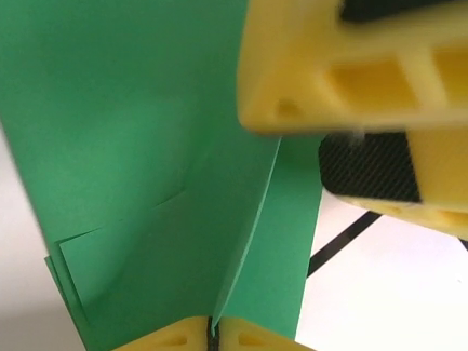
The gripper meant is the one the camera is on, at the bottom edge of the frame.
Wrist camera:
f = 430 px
Input: How far is the green paper sheet seen at <177, 215> from the fingertips, broken down into sideways, up-down and forward-back?
Output: 0.4 in left, 0.6 in up and 1.1 in forward in the gripper frame.
